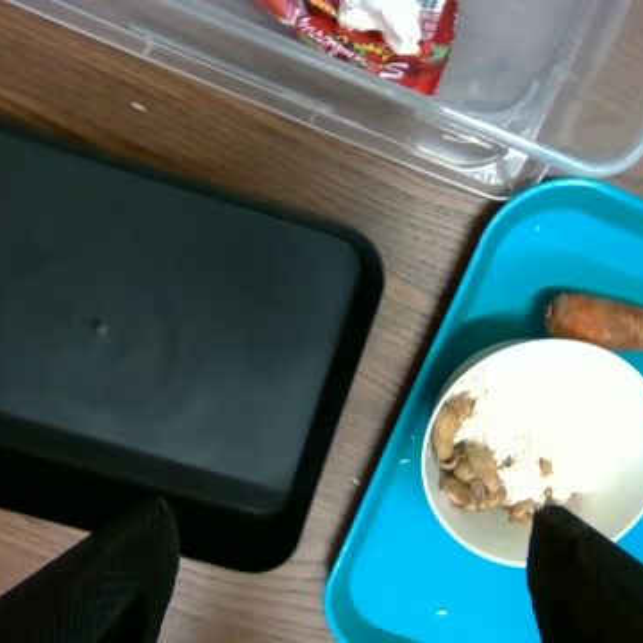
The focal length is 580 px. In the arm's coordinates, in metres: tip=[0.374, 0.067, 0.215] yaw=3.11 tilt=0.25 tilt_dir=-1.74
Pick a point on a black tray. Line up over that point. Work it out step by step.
Black tray: at (77, 329)
Spot straight below the gripper: (338, 302)
Error right in the image ≈ -0.140 m
Error up in the image ≈ -0.016 m
Image right, in the arm's axes = (cos(yaw), sin(yaw)) = (cos(3.11), sin(3.11)) = (-1.000, 0.032)
Image up, in the arm's axes = (-sin(yaw), cos(yaw)) = (-0.032, -1.000)
Move = error right * image right + error up * image up = -0.140 * (-1.000, 0.032) + (-0.016) * (-0.032, -1.000) = (0.141, 0.012) m
Target = tip + move = (0.374, 0.067) + (0.141, 0.012) = (0.515, 0.079) m
Distance to move = sqrt(0.141^2 + 0.012^2) = 0.142 m
Lined up before moving (within 0.02 m)? 0.142 >= 0.02, so no
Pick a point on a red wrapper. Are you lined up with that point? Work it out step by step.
Red wrapper: at (359, 47)
Spot straight below the gripper: (338, 302)
Error right in the image ≈ 0.008 m
Error up in the image ≈ 0.118 m
Image right, in the arm's axes = (cos(yaw), sin(yaw)) = (cos(3.11), sin(3.11)) = (-1.000, 0.032)
Image up, in the arm's axes = (-sin(yaw), cos(yaw)) = (-0.032, -1.000)
Move = error right * image right + error up * image up = 0.008 * (-1.000, 0.032) + 0.118 * (-0.032, -1.000) = (-0.012, -0.118) m
Target = tip + move = (0.374, 0.067) + (-0.012, -0.118) = (0.362, -0.051) m
Distance to move = sqrt((-0.012)^2 + (-0.118)^2) = 0.119 m
Lined up (within 0.02 m)? 0.119 >= 0.02, so no
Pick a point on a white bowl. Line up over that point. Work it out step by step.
White bowl: at (593, 400)
Spot straight below the gripper: (338, 302)
Error right in the image ≈ 0.131 m
Error up in the image ≈ -0.045 m
Image right, in the arm's axes = (cos(yaw), sin(yaw)) = (cos(3.11), sin(3.11)) = (-1.000, 0.032)
Image up, in the arm's axes = (-sin(yaw), cos(yaw)) = (-0.032, -1.000)
Move = error right * image right + error up * image up = 0.131 * (-1.000, 0.032) + (-0.045) * (-0.032, -1.000) = (-0.130, 0.049) m
Target = tip + move = (0.374, 0.067) + (-0.130, 0.049) = (0.244, 0.116) m
Distance to move = sqrt((-0.130)^2 + 0.049^2) = 0.139 m
Lined up before moving (within 0.02 m)? 0.139 >= 0.02, so no
